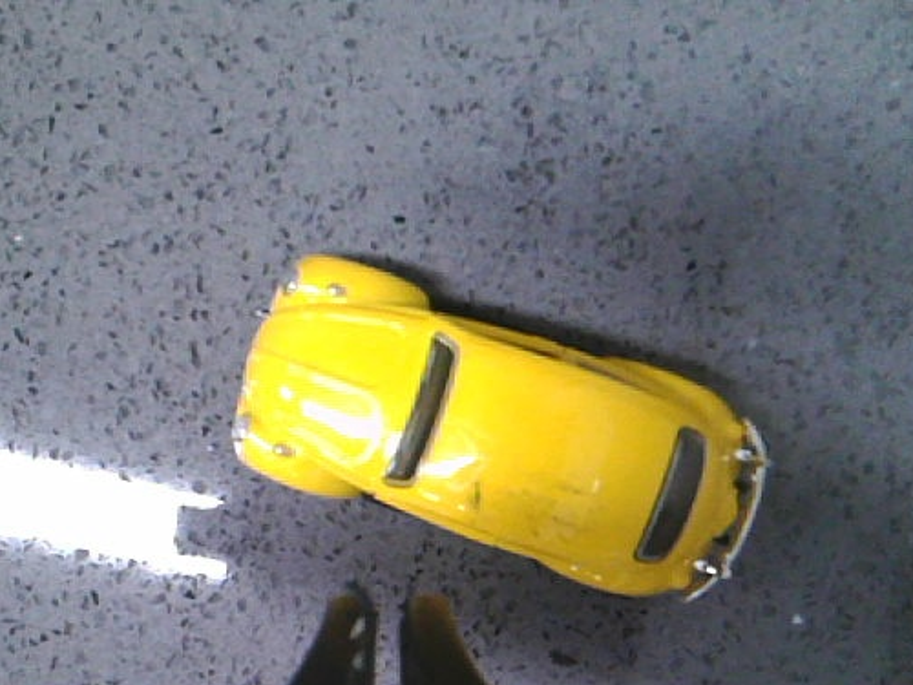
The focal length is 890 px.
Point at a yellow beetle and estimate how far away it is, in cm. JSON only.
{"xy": [601, 466], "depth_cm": 16.4}
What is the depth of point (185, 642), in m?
0.205
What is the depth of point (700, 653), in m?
0.205
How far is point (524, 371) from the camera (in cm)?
16.6
